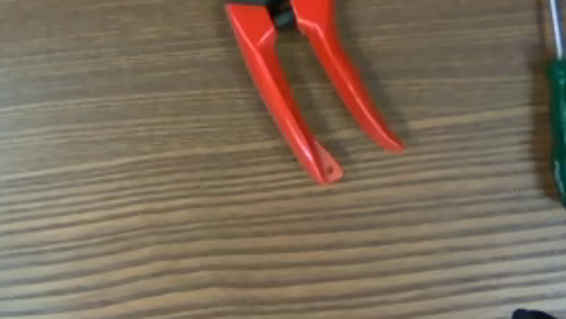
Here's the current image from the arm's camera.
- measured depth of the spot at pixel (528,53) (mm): 320
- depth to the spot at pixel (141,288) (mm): 329
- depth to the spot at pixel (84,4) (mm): 308
